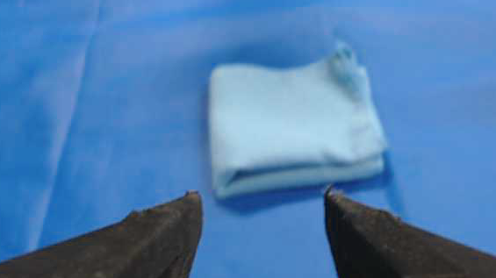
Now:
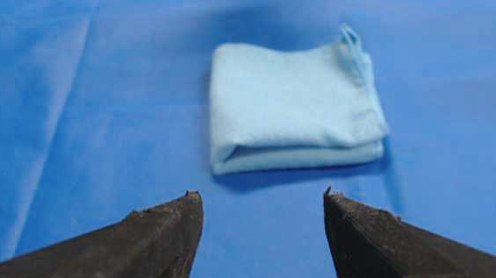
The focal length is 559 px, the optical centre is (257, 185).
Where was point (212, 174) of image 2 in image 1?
[216, 198]
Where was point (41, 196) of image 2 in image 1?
[48, 229]
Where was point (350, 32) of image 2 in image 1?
[344, 47]
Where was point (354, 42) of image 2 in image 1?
[348, 57]
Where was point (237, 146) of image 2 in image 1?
[238, 169]
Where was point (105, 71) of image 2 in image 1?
[105, 99]
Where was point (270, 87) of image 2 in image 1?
[268, 107]
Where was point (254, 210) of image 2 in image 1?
[258, 232]
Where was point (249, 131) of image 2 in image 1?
[249, 154]
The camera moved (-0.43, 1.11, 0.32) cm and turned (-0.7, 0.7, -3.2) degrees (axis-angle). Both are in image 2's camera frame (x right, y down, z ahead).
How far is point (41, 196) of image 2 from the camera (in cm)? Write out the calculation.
In image 1: (48, 229)
Lens distortion: small
With the camera's turn undone = (48, 229) rotated by (0.7, -0.7, 3.2) degrees = (38, 210)
Disparity in y = 210 - 196 = 14 px
Pixels from centre = 210 - 185 = 25 px
Depth = (focal length · move down - pixels from centre · move ahead) / disparity = (559 · 1.11 - 25 · 0.32) / 14 = (620.49 - 8) / 14 = 612.49 / 14 = 43.7 cm
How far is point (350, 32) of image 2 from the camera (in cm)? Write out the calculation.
In image 1: (344, 47)
Lens distortion: small
With the camera's turn undone = (344, 47) rotated by (0.7, -0.7, 3.2) degrees = (345, 45)
Disparity in y = 45 - 32 = 13 px
Pixels from centre = 45 - 185 = -140 px
Depth = (focal length · move down - pixels from centre · move ahead) / disparity = (559 · 1.11 - (-140) · 0.32) / 13 = (620.49 - (-44.8)) / 13 = 665.29 / 13 = 51.2 cm
